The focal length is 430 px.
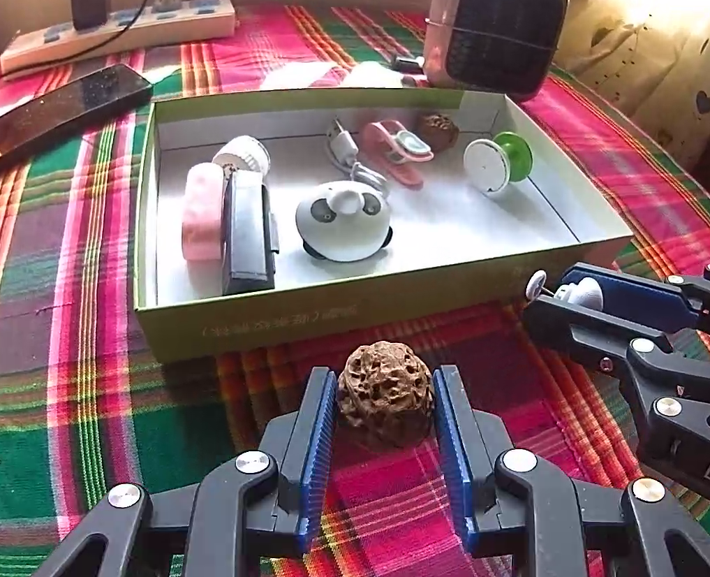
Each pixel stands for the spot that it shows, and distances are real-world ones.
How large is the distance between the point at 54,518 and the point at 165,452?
5.4 centimetres

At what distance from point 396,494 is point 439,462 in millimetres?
21

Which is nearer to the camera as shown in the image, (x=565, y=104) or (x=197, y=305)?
(x=197, y=305)

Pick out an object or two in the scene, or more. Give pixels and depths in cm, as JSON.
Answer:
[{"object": "open box", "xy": [355, 312], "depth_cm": 16.7}, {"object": "plaid desk", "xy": [34, 410], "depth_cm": 13.3}]

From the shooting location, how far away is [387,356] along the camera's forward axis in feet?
0.377

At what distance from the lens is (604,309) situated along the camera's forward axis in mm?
150

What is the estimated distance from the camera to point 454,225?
0.231 meters

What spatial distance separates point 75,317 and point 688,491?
297 millimetres

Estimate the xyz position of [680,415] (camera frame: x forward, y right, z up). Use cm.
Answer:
(7.9, 7.8, -3.2)

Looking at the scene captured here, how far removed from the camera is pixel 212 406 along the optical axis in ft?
0.496

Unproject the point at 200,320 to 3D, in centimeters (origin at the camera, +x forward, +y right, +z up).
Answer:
(14.1, -5.3, -1.1)

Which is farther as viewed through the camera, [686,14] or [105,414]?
[686,14]

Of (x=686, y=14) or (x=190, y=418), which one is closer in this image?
(x=190, y=418)

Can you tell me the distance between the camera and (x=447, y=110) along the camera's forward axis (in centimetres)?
27.5

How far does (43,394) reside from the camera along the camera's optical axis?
138mm

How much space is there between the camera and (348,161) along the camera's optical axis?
238mm

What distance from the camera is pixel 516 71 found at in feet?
1.038

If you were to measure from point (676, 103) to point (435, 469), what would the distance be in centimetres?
92.7
